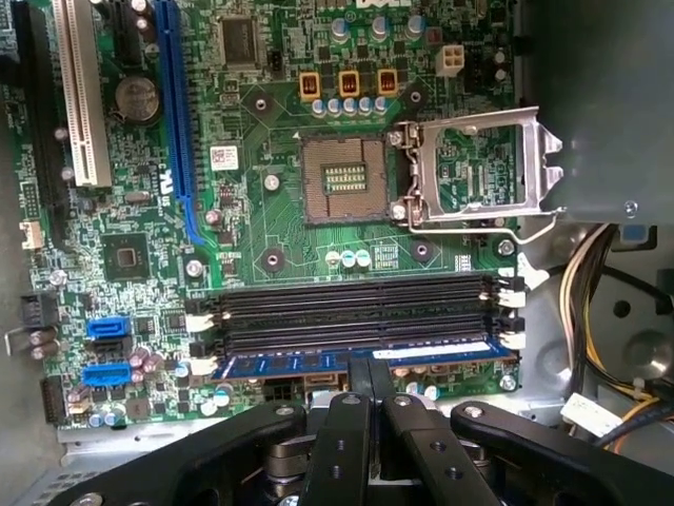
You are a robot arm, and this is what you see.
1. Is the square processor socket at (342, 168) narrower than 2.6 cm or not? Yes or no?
no
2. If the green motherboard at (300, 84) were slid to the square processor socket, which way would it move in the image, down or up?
down
